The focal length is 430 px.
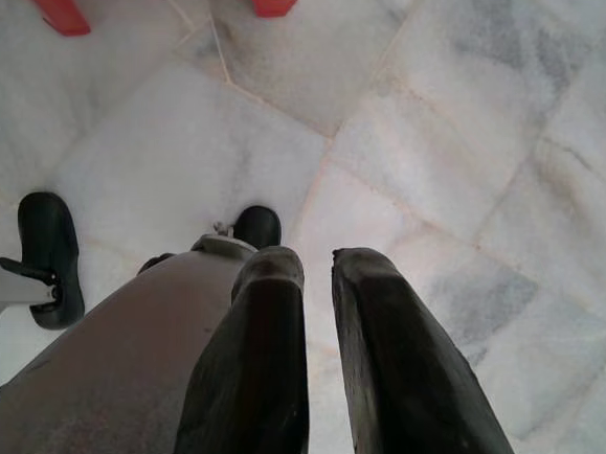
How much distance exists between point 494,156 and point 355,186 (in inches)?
8.83

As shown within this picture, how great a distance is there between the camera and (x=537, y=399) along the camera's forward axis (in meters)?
0.700

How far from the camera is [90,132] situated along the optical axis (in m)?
0.597

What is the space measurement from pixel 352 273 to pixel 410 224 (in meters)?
0.588

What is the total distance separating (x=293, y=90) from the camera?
613mm

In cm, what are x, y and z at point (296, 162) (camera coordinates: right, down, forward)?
(-1.0, -9.5, 62.3)

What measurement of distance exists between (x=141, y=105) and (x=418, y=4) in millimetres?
427

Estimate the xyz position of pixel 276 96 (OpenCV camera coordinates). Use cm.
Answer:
(-3.8, -19.0, 61.2)

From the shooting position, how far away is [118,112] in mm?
597

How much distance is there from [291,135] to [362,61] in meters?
0.151

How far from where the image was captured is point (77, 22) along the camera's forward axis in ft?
1.814

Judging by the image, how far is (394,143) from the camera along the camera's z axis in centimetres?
63.3

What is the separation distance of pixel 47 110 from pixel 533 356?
83.8 cm

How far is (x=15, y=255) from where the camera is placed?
0.608m

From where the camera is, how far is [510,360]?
2.254 ft

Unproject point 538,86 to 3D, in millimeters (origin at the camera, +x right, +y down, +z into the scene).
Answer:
(363, -217, 647)

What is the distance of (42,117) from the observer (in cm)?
59.1

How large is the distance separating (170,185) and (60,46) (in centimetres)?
24.1
